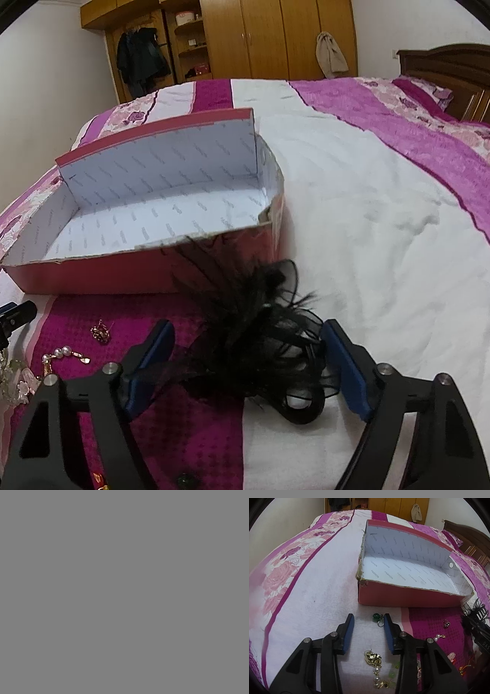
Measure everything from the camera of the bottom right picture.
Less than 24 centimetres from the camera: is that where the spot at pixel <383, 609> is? Yes
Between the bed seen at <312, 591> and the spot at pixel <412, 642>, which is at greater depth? The bed seen at <312, 591>
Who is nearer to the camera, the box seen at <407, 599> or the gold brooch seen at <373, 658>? The gold brooch
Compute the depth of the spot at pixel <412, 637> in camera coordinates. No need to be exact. Approximately 7 centimetres
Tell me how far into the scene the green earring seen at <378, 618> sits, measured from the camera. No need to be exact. Approximately 11 centimetres
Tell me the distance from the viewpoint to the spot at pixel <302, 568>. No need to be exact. Approximately 16 centimetres
